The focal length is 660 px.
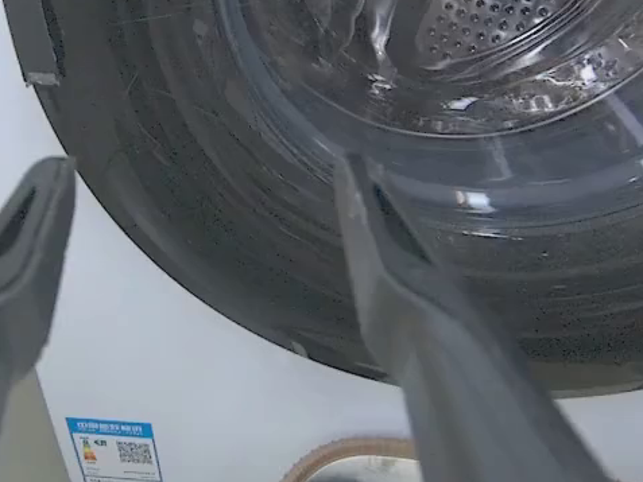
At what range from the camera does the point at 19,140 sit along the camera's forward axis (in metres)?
0.359

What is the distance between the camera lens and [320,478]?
0.472 meters

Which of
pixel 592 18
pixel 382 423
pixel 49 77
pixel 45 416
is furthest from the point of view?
pixel 45 416

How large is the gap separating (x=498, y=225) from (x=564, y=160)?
55mm

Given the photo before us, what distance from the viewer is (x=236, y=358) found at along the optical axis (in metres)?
0.468

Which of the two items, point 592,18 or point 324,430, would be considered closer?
point 592,18

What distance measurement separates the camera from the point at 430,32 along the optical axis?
0.374 m

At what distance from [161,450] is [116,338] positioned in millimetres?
121

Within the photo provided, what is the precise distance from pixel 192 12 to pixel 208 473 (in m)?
0.375

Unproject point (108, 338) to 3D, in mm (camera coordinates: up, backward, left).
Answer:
(-69, -460, 149)

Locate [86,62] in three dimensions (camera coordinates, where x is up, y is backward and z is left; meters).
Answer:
(0.087, -0.305, 0.115)

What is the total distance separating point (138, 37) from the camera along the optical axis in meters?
0.309

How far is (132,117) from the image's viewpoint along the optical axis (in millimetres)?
328

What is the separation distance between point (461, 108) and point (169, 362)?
0.262 metres

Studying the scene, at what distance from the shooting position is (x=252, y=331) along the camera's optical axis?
40.9 cm

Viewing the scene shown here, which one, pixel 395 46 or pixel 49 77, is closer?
pixel 49 77

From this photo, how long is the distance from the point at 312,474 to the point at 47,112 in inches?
11.92

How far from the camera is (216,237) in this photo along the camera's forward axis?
0.372 meters

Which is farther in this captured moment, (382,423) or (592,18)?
(382,423)

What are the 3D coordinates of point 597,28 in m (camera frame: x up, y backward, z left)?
(0.116, -0.371, -0.150)

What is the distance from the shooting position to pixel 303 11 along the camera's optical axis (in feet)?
1.171

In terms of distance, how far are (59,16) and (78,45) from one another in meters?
0.016

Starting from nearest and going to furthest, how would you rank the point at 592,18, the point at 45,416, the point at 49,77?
the point at 49,77
the point at 592,18
the point at 45,416
